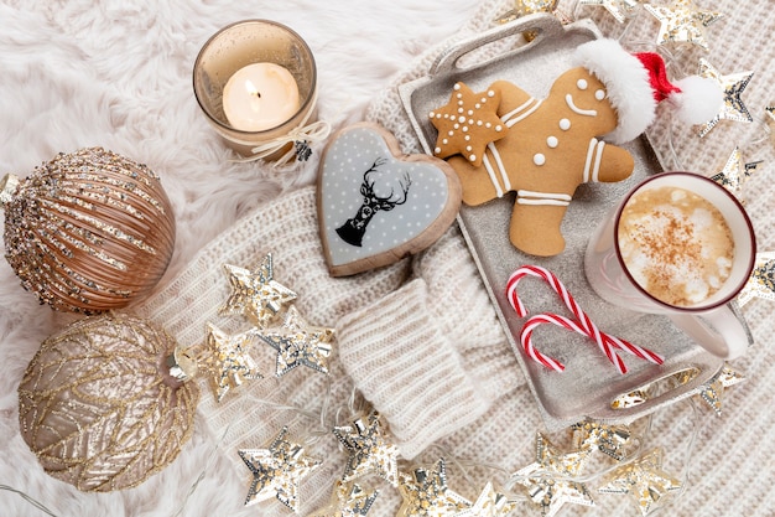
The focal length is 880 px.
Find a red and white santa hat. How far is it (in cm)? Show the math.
Position in the image: (645, 88)
Edge pixels: (573, 60), (716, 114)
Size in the image = sqrt((716 - 573)**2 + (114 - 60)**2) = 153 px
Physical size ~ 7.0 cm
Depth = focal length * physical size / size in the image = 880 * 7.0 / 153 = 40.3 cm
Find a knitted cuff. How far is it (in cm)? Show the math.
Position in the image: (410, 368)
Edge pixels: (370, 306), (450, 433)
Size in the image = sqrt((450 - 370)**2 + (433 - 306)**2) = 150 px
Physical size ~ 7.1 cm
Depth = focal length * physical size / size in the image = 880 * 7.1 / 150 = 41.7 cm
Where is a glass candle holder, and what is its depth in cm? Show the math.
Position in the image: (253, 53)
Edge pixels: (242, 21), (271, 159)
Size in the image = sqrt((271 - 242)**2 + (159 - 21)**2) = 141 px
Physical size ~ 6.9 cm
Depth = focal length * physical size / size in the image = 880 * 6.9 / 141 = 43.1 cm
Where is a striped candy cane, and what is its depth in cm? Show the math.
Position in the image: (568, 324)
Edge pixels: (506, 288), (660, 363)
Size in the image = sqrt((660 - 506)**2 + (363 - 288)**2) = 171 px
Physical size ~ 8.0 cm
Depth = focal length * physical size / size in the image = 880 * 8.0 / 171 = 41.2 cm
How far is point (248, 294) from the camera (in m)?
0.43
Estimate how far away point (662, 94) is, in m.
0.41
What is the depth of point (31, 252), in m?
0.39
